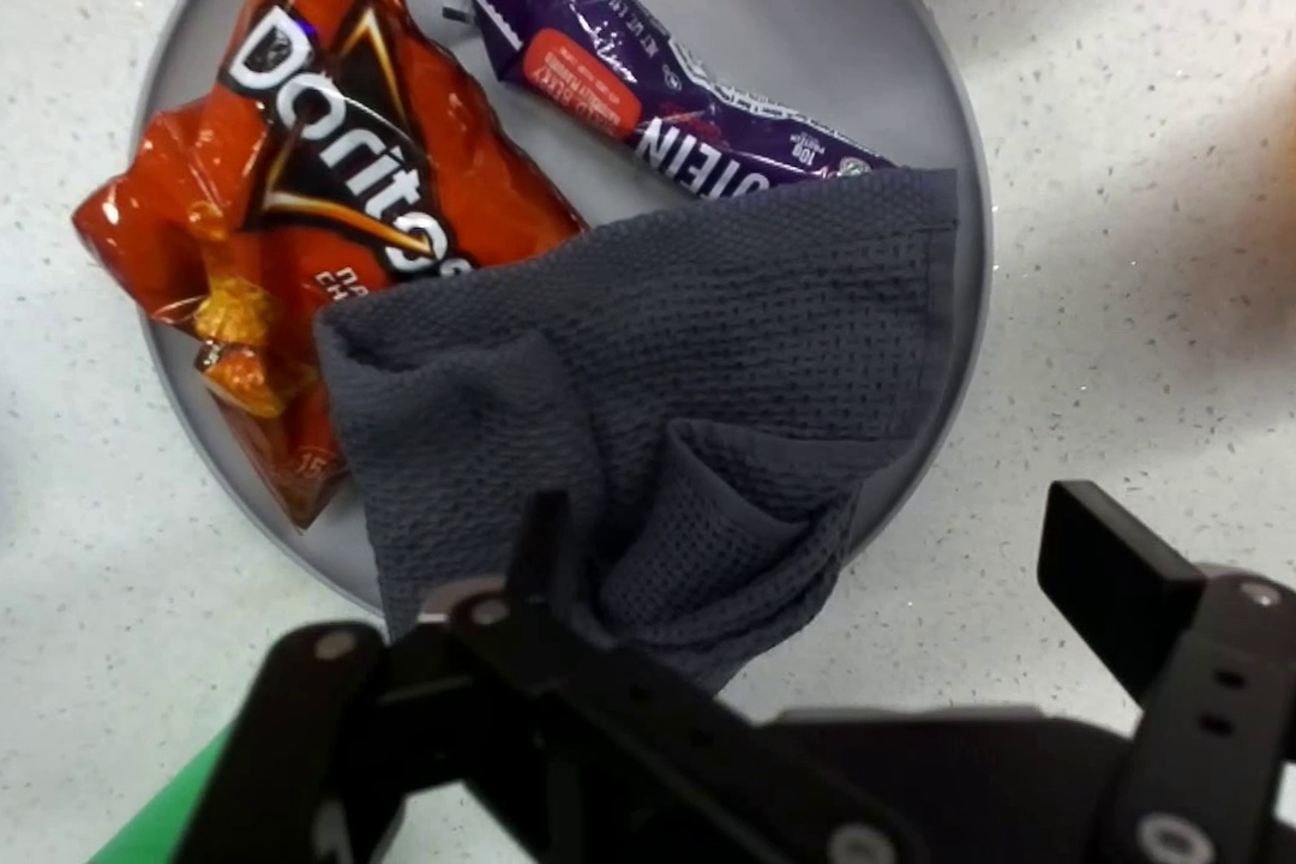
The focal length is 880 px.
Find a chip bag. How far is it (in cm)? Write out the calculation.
Pixel: (328, 184)
Edges: (201, 348), (459, 66)
Size in pixels = √((459 − 201)² + (348 − 66)²) = 382 px
True size ≈ 10.0 cm
Depth = focal length × true size ÷ size in pixels = 880 × 10.0 ÷ 382 = 23.0 cm
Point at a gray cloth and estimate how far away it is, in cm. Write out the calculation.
Pixel: (685, 370)
Edges: (366, 512), (937, 398)
Size in pixels = √((937 − 366)² + (512 − 398)²) = 582 px
True size ≈ 16.0 cm
Depth = focal length × true size ÷ size in pixels = 880 × 16.0 ÷ 582 = 24.2 cm
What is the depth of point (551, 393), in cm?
23.2
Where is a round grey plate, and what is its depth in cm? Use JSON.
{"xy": [845, 58], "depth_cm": 25.1}
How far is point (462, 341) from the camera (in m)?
0.238
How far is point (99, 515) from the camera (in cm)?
32.4
